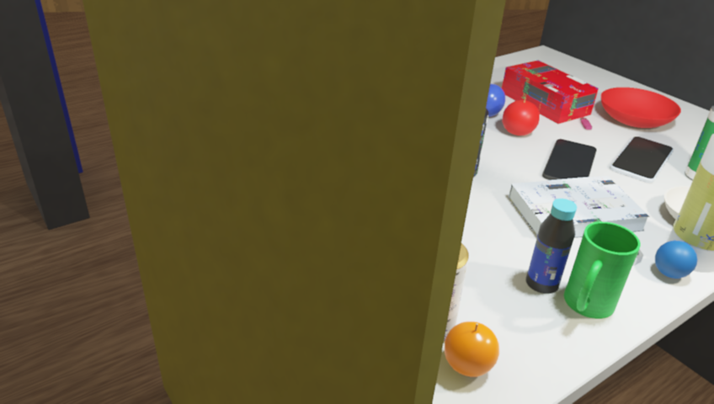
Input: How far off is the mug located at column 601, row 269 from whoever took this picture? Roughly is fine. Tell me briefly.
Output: It's roughly 29 inches from the lens.
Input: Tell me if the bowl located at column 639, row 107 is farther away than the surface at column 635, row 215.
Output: yes
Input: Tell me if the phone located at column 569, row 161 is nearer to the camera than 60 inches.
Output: yes
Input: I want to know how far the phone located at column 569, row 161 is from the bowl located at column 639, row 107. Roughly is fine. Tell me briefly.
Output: Around 13 inches, point to point.
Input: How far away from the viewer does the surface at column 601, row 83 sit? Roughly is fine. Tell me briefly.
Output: Maybe 56 inches.
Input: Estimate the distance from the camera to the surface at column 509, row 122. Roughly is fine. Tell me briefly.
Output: About 45 inches from the camera.
